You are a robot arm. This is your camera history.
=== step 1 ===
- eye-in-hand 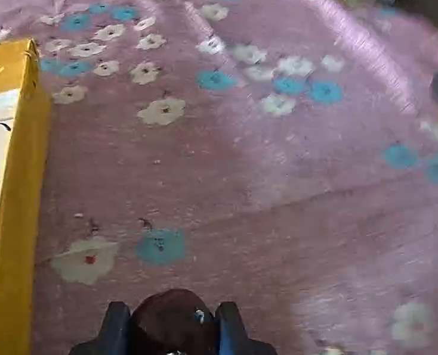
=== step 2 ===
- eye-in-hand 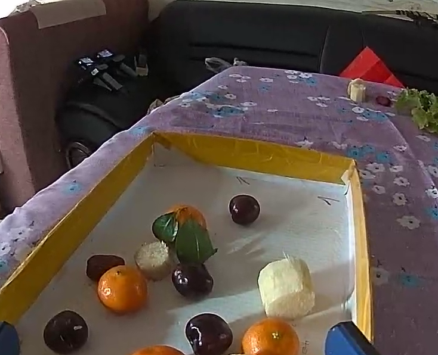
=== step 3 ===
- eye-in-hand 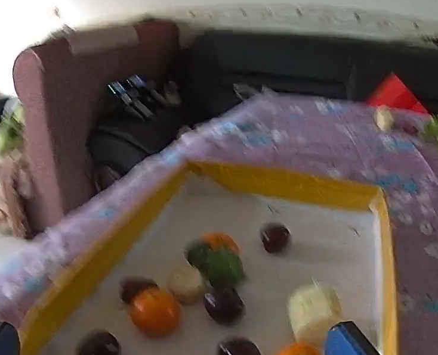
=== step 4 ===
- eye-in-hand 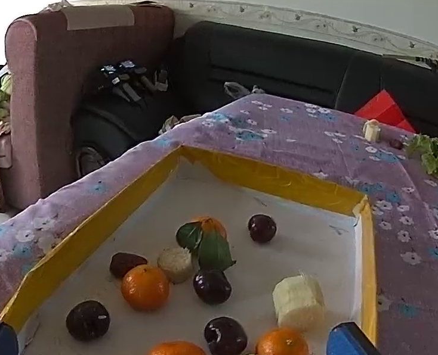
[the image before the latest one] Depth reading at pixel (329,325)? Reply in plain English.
Somewhere near 225 mm.
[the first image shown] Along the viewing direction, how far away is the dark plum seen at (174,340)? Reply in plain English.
About 104 mm from the camera.
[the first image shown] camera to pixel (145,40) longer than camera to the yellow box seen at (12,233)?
yep
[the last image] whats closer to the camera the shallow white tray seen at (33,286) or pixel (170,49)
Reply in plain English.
The shallow white tray seen at (33,286), it seems.
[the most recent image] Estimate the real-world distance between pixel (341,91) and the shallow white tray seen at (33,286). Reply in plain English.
Straight line: 1538 mm.
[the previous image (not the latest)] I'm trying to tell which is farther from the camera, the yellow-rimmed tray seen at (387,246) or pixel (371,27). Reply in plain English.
That's pixel (371,27).
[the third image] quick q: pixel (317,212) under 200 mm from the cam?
nope
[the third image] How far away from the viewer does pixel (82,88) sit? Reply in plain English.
Looks like 1364 mm.
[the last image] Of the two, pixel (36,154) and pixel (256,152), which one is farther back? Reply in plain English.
Pixel (36,154), I'd say.
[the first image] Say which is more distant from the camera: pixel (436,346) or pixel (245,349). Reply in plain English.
Pixel (436,346) is farther.
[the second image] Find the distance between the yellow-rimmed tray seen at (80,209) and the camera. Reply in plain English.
Estimated at 291 mm.
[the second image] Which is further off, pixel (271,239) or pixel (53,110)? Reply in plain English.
That would be pixel (53,110).
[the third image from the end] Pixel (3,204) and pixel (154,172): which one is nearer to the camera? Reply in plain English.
The closer one is pixel (154,172).
